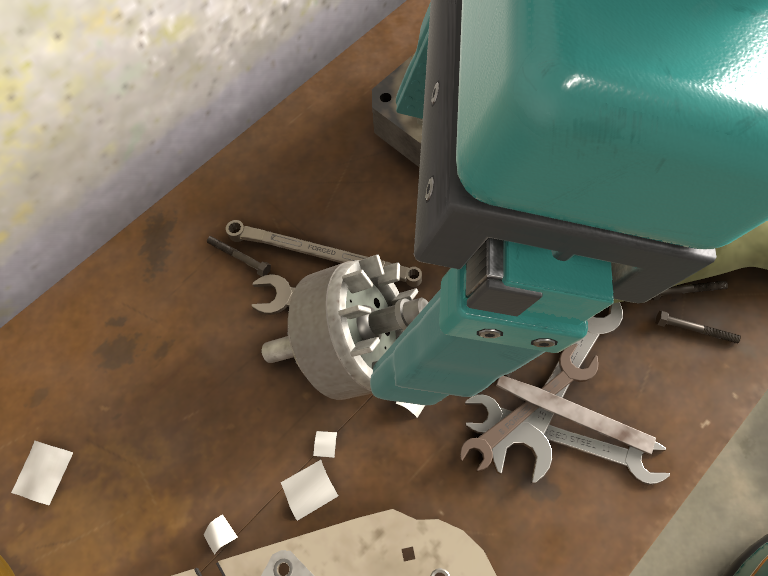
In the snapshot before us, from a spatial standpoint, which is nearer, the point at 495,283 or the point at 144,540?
the point at 495,283

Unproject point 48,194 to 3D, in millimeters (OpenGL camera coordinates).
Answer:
(-205, 57, -391)

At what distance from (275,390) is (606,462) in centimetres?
18.0

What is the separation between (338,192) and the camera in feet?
1.336

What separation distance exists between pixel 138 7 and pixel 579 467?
1.129ft

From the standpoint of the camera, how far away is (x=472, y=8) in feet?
0.327

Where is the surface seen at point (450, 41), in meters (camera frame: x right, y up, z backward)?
(0.012, 0.044, -0.113)

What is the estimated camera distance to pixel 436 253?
109mm

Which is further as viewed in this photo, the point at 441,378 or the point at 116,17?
the point at 116,17

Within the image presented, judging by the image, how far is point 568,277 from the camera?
10.7 centimetres

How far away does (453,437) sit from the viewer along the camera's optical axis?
341 millimetres

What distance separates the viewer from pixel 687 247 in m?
0.104

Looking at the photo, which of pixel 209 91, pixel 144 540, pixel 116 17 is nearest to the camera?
pixel 144 540

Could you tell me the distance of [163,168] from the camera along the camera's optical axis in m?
0.452

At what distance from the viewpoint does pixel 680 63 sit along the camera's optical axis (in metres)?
0.078

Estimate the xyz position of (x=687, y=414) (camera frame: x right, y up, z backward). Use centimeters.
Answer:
(16.2, -6.7, -34.1)

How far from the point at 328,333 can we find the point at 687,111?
232mm

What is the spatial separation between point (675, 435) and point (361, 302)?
0.588 feet

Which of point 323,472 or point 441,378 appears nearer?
point 441,378

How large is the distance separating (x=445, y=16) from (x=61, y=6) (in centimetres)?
28.1

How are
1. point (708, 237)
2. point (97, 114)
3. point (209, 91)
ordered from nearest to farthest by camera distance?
1. point (708, 237)
2. point (97, 114)
3. point (209, 91)

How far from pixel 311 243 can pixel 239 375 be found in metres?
0.088

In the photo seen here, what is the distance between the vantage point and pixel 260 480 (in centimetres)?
33.6
